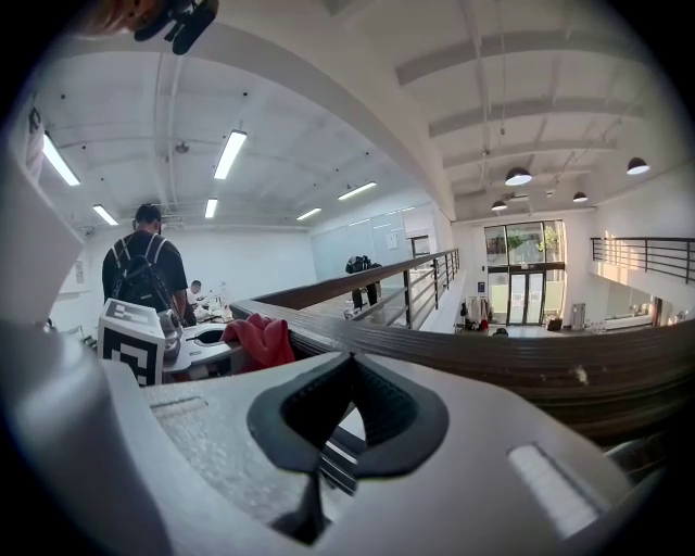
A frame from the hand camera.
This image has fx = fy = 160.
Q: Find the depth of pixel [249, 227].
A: 200.6 inches
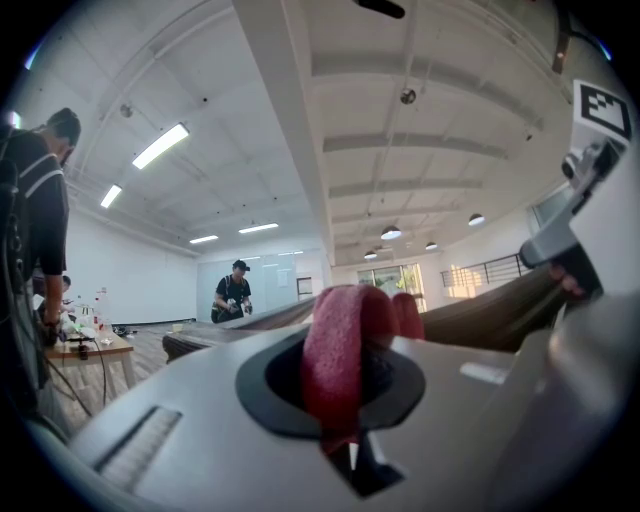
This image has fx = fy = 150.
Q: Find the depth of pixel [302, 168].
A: 51.2 inches
